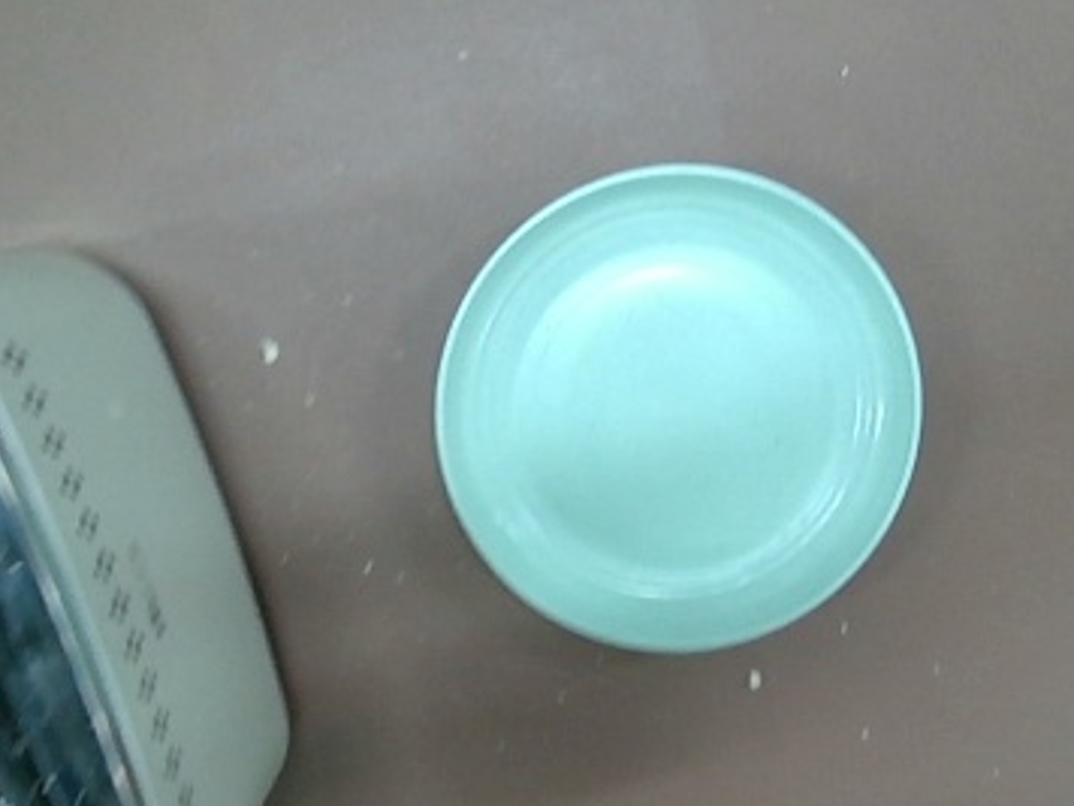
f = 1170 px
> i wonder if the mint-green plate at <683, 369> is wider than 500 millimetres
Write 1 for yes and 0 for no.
0
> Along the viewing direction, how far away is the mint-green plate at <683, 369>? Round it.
0.49 metres from the camera.
